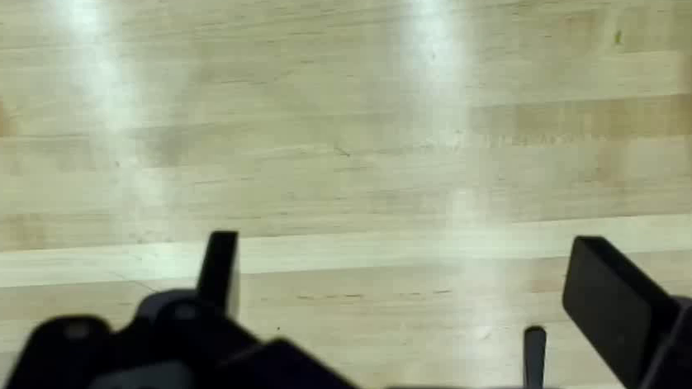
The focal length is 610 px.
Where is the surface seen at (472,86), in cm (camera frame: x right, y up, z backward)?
(7.4, 6.4, -36.7)

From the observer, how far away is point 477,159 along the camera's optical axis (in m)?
0.383

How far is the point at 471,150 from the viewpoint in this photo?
381 mm

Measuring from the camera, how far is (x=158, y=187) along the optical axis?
37.2 centimetres

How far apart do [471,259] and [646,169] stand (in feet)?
0.395

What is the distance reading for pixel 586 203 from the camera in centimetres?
39.9

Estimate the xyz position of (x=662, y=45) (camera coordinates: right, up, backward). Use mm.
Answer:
(182, 86, -367)

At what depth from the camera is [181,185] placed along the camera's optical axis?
14.69 inches

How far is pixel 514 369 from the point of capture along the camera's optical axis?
0.442 metres

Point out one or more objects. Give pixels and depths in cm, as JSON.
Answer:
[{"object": "dark fork handle", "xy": [533, 354], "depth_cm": 43.4}]

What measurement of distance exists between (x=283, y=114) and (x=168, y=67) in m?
0.073

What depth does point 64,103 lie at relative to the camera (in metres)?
0.347

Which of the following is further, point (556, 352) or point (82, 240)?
point (556, 352)

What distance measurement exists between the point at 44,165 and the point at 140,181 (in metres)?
0.059

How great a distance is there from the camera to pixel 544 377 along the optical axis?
44.6 centimetres

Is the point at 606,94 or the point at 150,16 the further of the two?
the point at 606,94

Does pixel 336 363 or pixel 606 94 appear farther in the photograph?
pixel 336 363

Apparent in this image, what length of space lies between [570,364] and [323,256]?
19.6 centimetres
